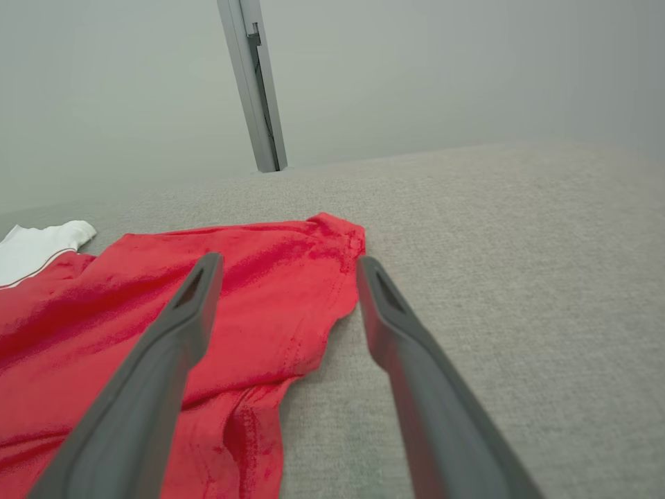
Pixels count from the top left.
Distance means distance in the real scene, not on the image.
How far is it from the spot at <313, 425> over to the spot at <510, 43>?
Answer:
Approximately 66.1 centimeters.
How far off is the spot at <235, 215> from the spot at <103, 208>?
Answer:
roughly 18.3 centimeters
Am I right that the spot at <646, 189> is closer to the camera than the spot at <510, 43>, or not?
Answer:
yep
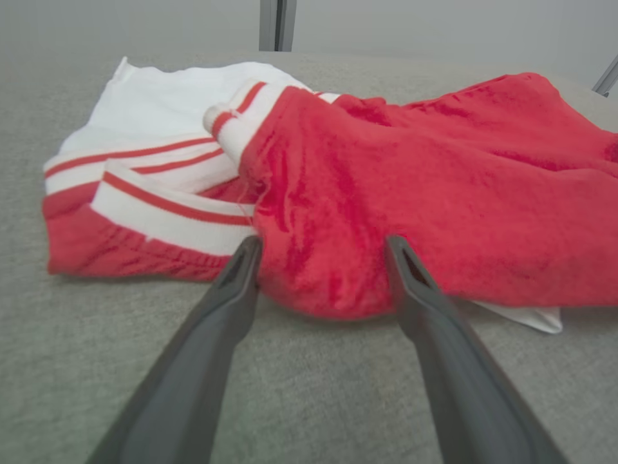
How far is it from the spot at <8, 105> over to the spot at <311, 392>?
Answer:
Approximately 21.9 centimeters.
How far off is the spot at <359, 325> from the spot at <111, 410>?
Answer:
roughly 7.8 centimeters
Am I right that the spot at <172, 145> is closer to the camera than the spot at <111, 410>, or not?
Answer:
nope
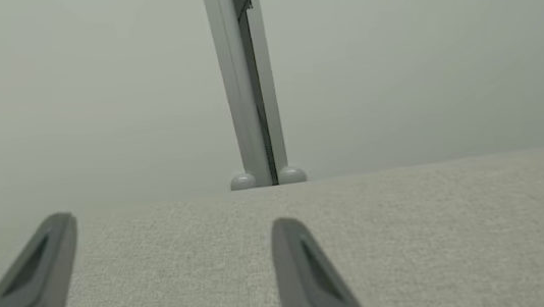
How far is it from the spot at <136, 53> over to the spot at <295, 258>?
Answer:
Approximately 62.5 centimeters.
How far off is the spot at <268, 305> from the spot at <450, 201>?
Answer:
roughly 15.6 centimeters
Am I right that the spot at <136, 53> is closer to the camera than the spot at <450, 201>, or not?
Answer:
nope
